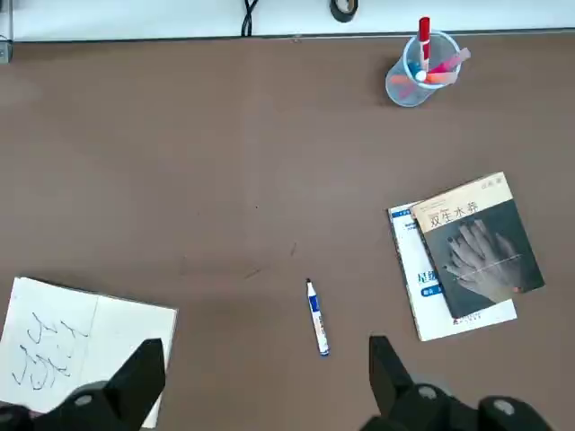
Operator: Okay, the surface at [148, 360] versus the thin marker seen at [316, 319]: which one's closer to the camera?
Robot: surface at [148, 360]
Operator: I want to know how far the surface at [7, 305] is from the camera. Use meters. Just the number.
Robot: 0.603
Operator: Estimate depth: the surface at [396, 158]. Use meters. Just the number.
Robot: 0.617
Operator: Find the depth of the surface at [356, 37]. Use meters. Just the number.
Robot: 0.623
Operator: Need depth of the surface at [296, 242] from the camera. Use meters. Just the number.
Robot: 0.613
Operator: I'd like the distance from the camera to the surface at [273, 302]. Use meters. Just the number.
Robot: 0.610
